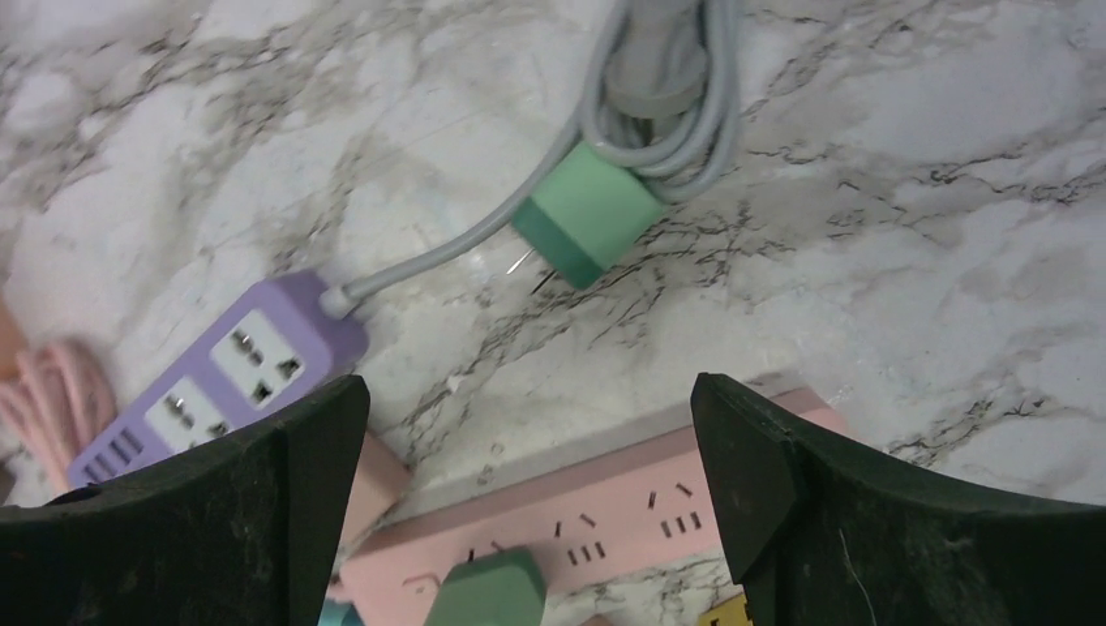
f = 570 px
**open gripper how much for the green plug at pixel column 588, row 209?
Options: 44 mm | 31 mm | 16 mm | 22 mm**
44 mm

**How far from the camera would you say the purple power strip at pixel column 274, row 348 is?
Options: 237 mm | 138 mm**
237 mm

